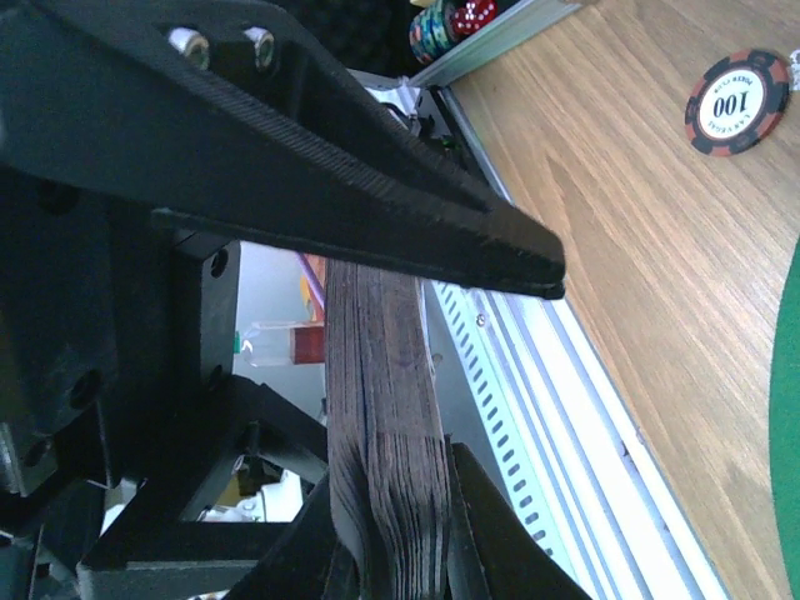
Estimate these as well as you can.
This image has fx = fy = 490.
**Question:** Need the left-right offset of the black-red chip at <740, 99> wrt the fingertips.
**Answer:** Right: 13.3 centimeters

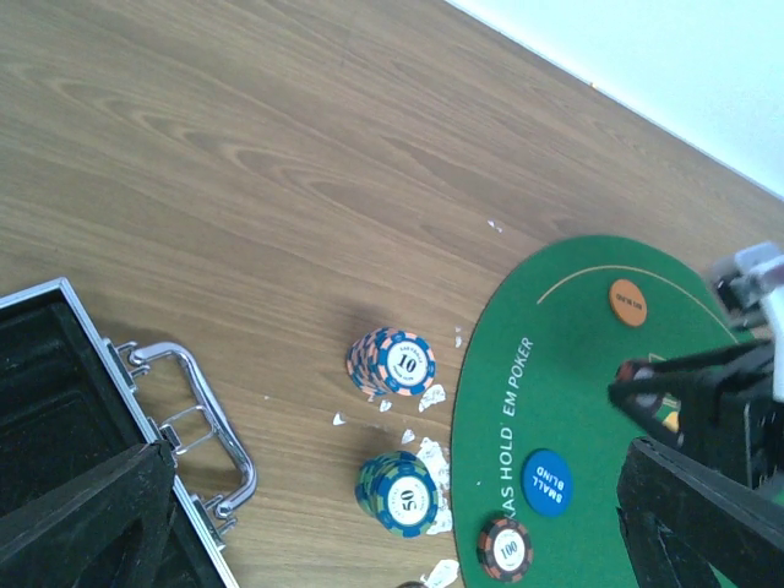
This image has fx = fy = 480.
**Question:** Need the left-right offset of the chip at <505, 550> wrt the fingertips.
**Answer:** Right: 7.8 centimeters

